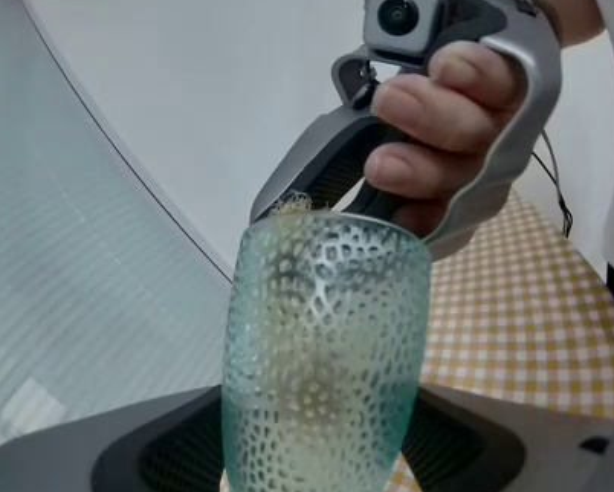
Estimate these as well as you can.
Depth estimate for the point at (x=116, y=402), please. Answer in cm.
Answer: 26.8 cm
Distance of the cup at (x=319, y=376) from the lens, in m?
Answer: 0.067 m
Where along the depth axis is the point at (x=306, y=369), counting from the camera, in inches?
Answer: 2.7 in
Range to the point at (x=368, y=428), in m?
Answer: 0.065 m
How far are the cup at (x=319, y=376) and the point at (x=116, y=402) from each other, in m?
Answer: 0.441 m
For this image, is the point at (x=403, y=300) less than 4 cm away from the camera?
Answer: No
